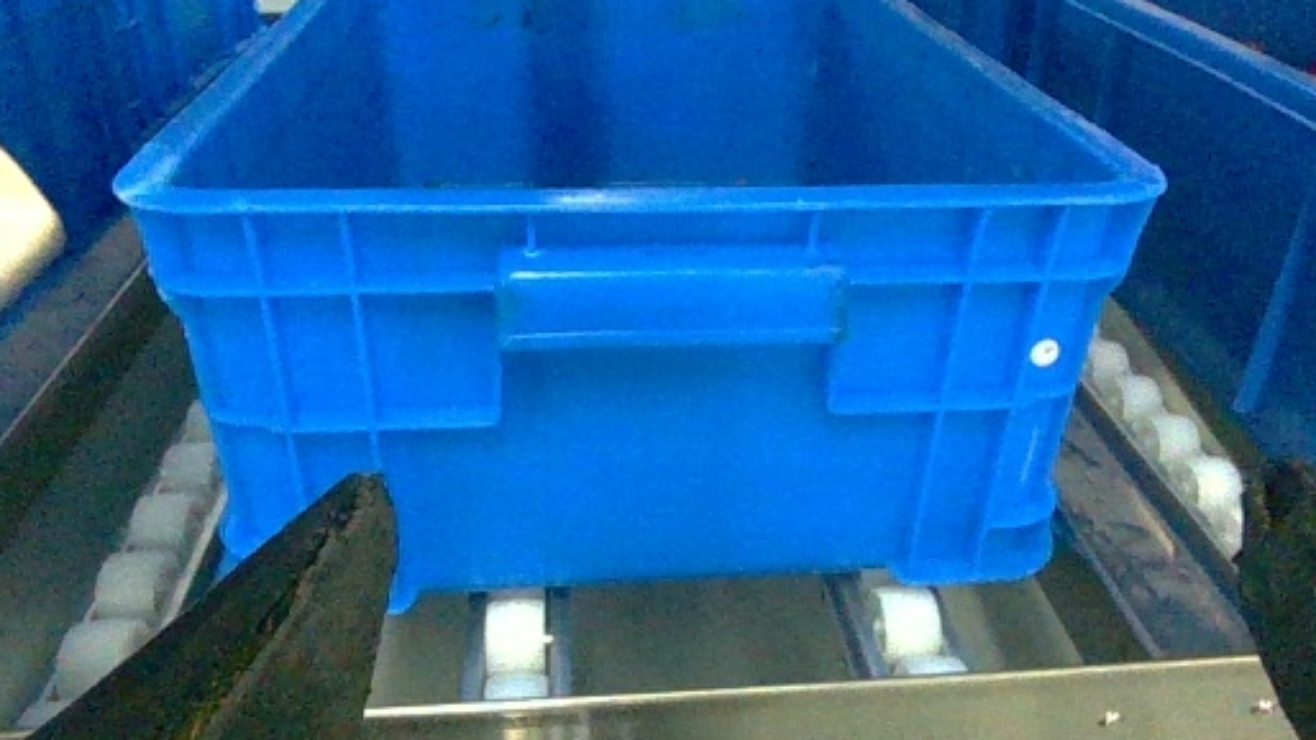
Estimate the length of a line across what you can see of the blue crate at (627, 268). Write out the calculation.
True size ≈ 30.3 cm
Opposite edges: (162, 289), (1133, 246)
Size in the image = √((1133 - 162)² + (289 - 246)²) = 972 px
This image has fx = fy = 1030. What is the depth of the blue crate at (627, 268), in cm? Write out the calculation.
Depth = focal length × true size / size in the image = 1030 × 30.3 / 972 = 32.1 cm
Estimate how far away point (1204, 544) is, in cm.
45.5
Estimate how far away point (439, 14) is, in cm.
67.2
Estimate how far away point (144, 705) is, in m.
0.069
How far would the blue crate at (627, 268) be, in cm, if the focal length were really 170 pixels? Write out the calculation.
Depth = focal length × true size / size in the image = 170 × 30.3 / 972 = 5.3 cm
